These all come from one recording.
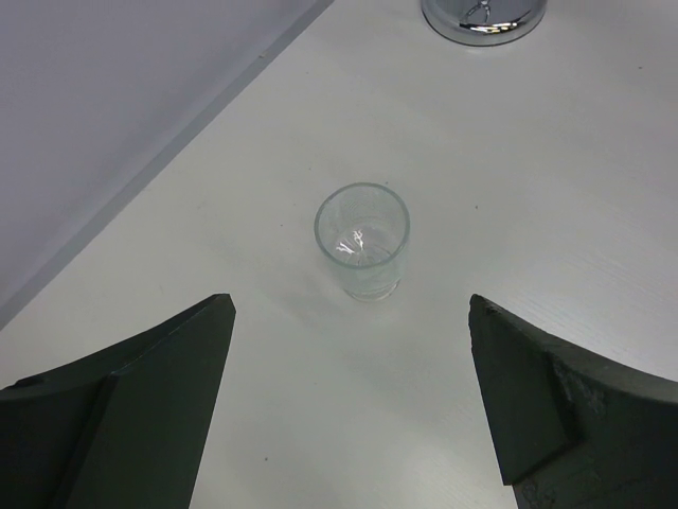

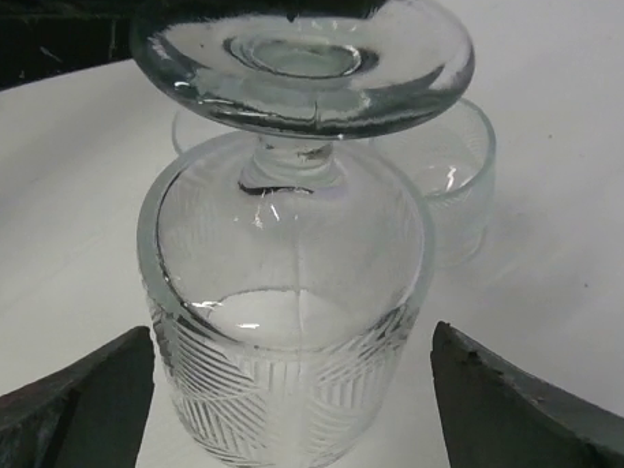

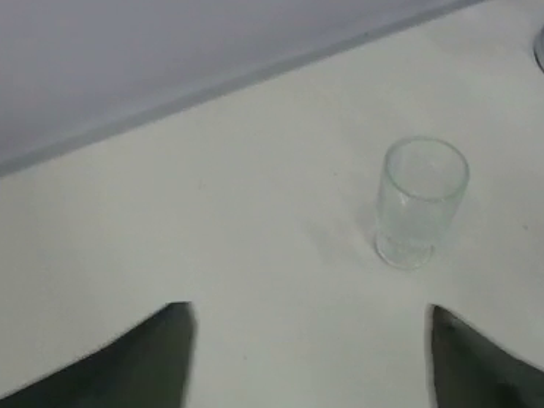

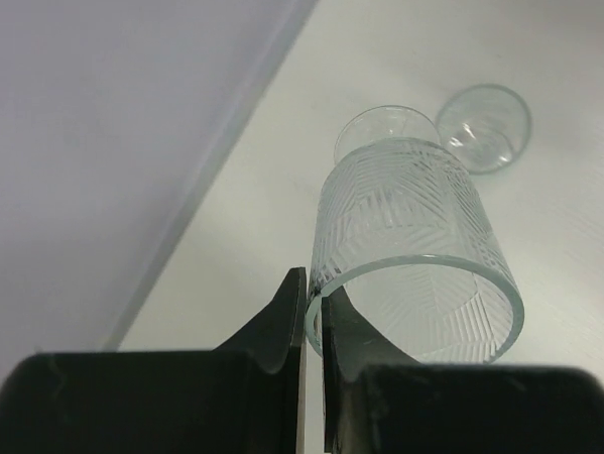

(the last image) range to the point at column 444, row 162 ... 14.5 centimetres
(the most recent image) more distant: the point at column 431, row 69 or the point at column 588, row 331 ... the point at column 431, row 69
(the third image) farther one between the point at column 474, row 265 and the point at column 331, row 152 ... the point at column 331, row 152
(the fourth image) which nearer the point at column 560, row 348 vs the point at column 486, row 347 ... the point at column 486, row 347
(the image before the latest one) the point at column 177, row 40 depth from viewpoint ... 63.2 centimetres
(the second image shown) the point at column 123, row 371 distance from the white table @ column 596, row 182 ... 35.4 centimetres
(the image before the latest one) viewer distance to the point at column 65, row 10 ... 55.3 centimetres
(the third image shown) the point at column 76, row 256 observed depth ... 54.6 centimetres
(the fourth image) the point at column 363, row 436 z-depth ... 3.3 centimetres
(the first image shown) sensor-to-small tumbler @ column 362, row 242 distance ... 36.0 centimetres
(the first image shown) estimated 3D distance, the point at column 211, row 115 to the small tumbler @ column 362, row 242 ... 27.5 centimetres
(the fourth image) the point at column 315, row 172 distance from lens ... 47.1 centimetres
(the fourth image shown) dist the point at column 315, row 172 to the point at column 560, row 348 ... 30.9 centimetres
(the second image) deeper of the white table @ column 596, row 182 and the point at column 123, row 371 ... the white table @ column 596, row 182
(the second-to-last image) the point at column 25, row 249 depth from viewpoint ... 55.4 centimetres
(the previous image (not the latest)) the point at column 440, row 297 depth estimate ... 50.5 centimetres
